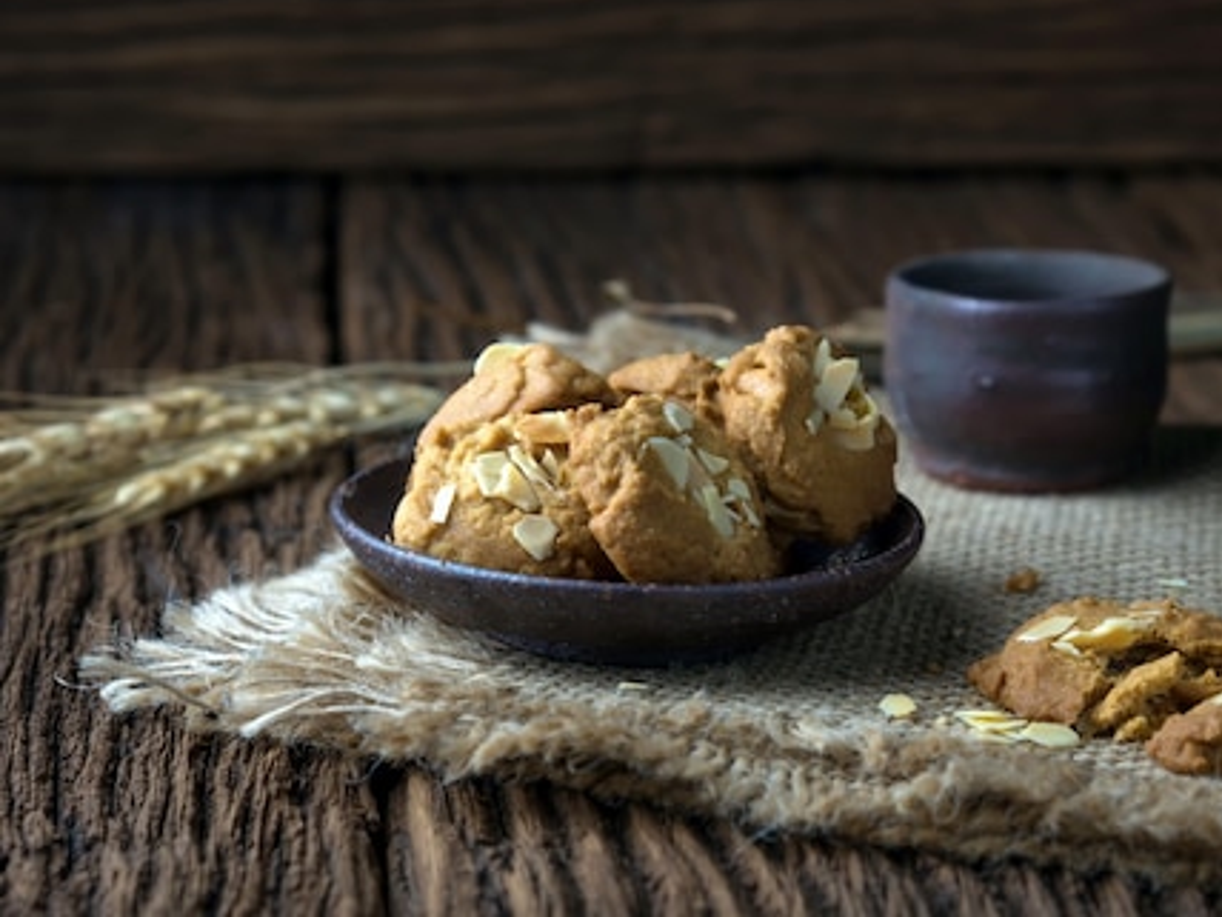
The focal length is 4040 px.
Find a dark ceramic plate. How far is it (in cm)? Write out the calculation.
Location: (620, 604)
Edges: (352, 552), (877, 592)
Apparent size = sqrt((877 - 352)^2 + (592 - 552)^2) = 527 px
Real size ≈ 10.3 cm
Depth = focal length * real size / apparent size = 4040 * 10.3 / 527 = 79.0 cm
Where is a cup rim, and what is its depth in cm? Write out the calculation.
Location: (1032, 275)
Edges: (889, 275), (1172, 275)
Apparent size = 1172 - 889 = 283 px
Real size ≈ 6.8 cm
Depth = focal length * real size / apparent size = 4040 * 6.8 / 283 = 97.1 cm
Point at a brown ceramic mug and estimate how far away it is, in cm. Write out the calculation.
Location: (1026, 367)
Edges: (883, 369), (1166, 361)
Apparent size = sqrt((1166 - 883)^2 + (369 - 361)^2) = 283 px
Real size ≈ 6.6 cm
Depth = focal length * real size / apparent size = 4040 * 6.6 / 283 = 94.2 cm
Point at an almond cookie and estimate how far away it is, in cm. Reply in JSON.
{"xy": [1157, 684], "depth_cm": 78.6}
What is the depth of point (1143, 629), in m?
0.803
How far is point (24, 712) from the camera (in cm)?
80.0
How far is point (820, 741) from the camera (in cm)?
76.3
